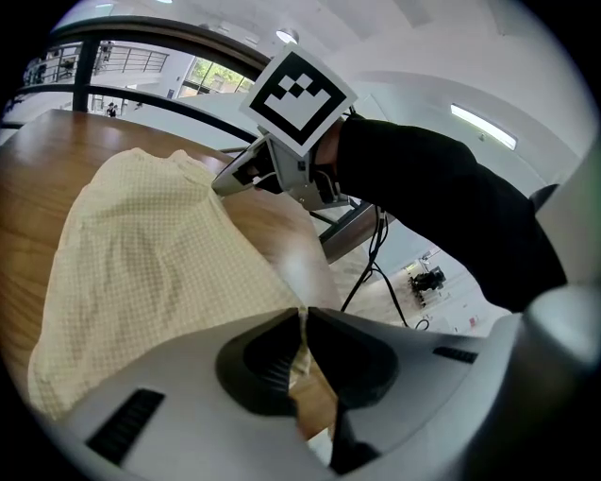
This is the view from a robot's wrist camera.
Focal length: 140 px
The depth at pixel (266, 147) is 11.7 cm.
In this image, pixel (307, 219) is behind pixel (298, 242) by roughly 8.6 cm.
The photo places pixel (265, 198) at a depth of 34.5 cm.
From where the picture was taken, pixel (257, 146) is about 11.5 cm away.
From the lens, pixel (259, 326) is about 7.4 cm away.
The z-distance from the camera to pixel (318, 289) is 27.6 cm.
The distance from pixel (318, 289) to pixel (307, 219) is 21.3 cm.
